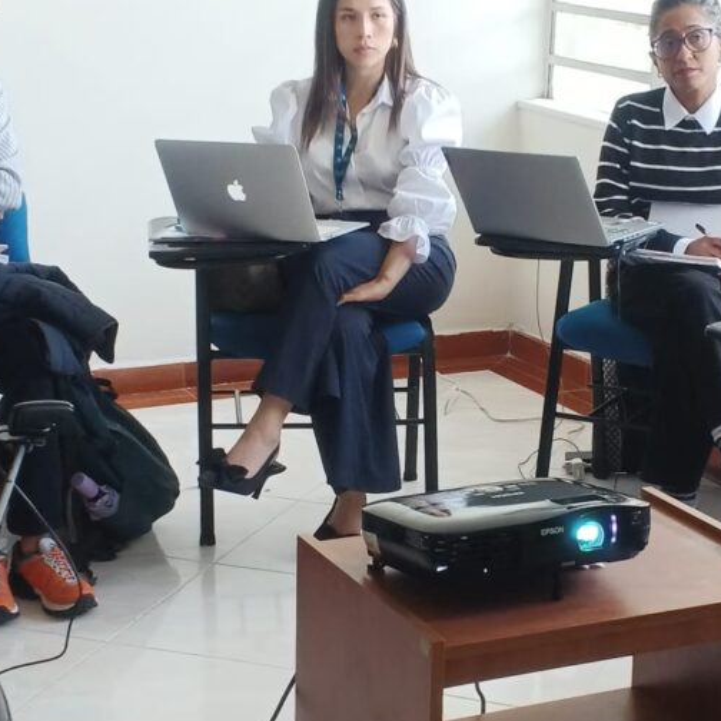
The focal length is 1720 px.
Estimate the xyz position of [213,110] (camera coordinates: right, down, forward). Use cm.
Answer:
(-41, -70, 485)

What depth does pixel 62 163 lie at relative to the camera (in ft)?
15.5

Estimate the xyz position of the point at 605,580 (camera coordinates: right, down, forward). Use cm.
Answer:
(28, 25, 193)

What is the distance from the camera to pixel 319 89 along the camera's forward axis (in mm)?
3868

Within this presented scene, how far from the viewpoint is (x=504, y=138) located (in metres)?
5.26

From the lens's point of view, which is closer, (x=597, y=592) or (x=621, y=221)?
(x=597, y=592)

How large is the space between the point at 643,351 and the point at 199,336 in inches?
38.4

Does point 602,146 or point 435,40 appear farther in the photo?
point 435,40

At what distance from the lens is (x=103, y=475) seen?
3.68 m

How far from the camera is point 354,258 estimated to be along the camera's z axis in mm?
3660

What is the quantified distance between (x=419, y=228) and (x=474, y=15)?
1582 mm

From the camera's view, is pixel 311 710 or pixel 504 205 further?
pixel 504 205

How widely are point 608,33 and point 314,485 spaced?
1.76m

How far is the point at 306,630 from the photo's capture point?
80.1 inches

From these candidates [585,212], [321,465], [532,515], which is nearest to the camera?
[532,515]

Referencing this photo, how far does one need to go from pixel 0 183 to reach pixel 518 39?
200cm

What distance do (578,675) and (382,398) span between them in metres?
0.83

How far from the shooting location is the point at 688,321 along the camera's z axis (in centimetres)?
369

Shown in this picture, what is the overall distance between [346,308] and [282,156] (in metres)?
0.35

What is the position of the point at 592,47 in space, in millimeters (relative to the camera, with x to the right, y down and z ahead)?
(693, -931, 5117)

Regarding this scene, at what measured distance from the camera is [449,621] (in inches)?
70.0

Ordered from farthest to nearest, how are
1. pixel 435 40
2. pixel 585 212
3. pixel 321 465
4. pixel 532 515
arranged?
pixel 435 40 > pixel 321 465 > pixel 585 212 > pixel 532 515

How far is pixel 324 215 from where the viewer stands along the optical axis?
389cm
